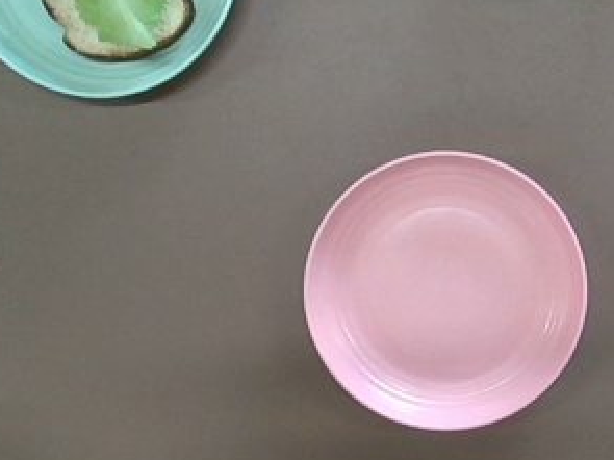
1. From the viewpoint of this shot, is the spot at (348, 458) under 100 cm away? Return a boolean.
true
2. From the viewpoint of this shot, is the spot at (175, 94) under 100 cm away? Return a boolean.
true
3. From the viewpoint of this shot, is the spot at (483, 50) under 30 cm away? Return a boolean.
false
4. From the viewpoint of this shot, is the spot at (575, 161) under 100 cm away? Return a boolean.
true
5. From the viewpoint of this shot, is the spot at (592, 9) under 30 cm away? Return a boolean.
false
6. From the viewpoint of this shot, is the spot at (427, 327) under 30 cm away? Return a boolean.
false
